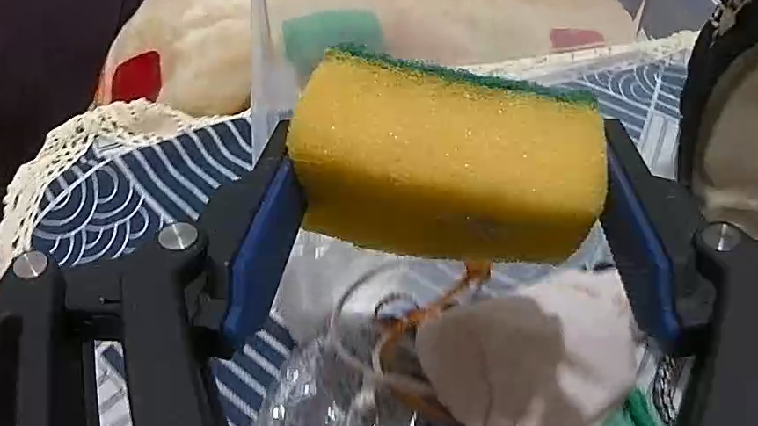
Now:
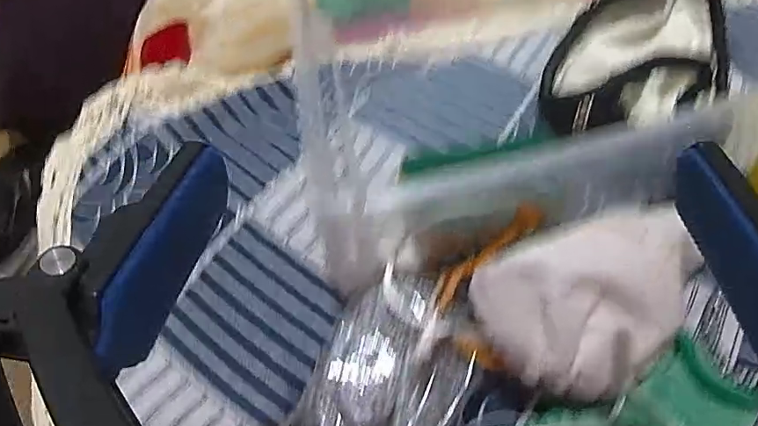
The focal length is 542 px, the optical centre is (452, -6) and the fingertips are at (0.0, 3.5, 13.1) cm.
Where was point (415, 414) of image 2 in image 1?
out of view
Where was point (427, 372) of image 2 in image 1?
[370, 421]
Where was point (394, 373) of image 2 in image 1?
[338, 419]
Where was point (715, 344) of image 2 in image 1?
[668, 401]
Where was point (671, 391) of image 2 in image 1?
out of view
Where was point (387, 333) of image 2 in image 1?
[332, 379]
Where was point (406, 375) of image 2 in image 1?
[350, 421]
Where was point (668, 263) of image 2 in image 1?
[618, 324]
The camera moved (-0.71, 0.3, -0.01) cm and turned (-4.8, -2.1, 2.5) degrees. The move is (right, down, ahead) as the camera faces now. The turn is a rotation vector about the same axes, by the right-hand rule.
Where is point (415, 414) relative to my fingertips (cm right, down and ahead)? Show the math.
Match in image 1: out of view, so can't triangulate
Depth ≈ 13.3 cm
Right of the camera ≈ -1.2 cm
Down from the camera ≈ 13.3 cm
From the fingertips = (right, down, depth) − fingertips = (-1.2, 13.3, 13.3) − (0.0, 3.5, 13.1) = (-1.2, 9.8, 0.2) cm
Would closing now pinch that exact spot? no
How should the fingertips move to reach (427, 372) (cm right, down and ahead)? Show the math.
Match in image 1: (370, 421)
Lens distortion: too large to triangulate
Depth ≈ 14.2 cm
Right of the camera ≈ -0.8 cm
Down from the camera ≈ 12.1 cm
From the fingertips = (right, down, depth) − fingertips = (-0.8, 12.1, 14.2) − (0.0, 3.5, 13.1) = (-0.8, 8.6, 1.1) cm
Would closing now pinch that exact spot? no
